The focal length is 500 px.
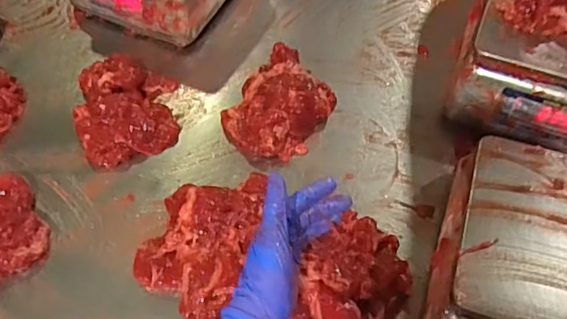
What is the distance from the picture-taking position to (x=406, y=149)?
25.48 inches

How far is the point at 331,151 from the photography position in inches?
25.57

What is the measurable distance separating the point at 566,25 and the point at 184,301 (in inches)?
20.54

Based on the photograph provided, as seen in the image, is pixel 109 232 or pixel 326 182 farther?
pixel 109 232

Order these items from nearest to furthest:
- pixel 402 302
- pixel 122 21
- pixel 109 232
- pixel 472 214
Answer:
pixel 472 214
pixel 402 302
pixel 109 232
pixel 122 21

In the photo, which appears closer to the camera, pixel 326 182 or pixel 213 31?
pixel 326 182

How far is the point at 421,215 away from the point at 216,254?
243 mm

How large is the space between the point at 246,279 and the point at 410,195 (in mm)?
264

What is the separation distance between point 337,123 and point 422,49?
0.574 ft

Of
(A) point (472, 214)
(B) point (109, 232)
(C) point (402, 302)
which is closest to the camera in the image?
(A) point (472, 214)

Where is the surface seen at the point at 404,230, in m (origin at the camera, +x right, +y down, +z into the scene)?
(0.141, 0.083, 0.583)

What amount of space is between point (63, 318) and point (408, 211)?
1.320 feet

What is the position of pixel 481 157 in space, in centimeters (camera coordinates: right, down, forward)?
(19.7, -0.2, 49.9)

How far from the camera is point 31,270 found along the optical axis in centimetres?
56.6

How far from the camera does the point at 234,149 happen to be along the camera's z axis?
0.66m

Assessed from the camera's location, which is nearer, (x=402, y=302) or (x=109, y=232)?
(x=402, y=302)

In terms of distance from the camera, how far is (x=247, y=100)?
0.67m

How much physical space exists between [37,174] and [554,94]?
0.63 metres

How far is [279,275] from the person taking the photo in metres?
0.43

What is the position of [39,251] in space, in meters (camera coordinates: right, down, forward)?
(-0.276, 0.103, 0.565)

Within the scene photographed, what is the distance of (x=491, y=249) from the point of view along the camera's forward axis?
44.4cm

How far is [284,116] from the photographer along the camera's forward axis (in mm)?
636

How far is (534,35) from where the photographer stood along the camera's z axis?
56.6 centimetres
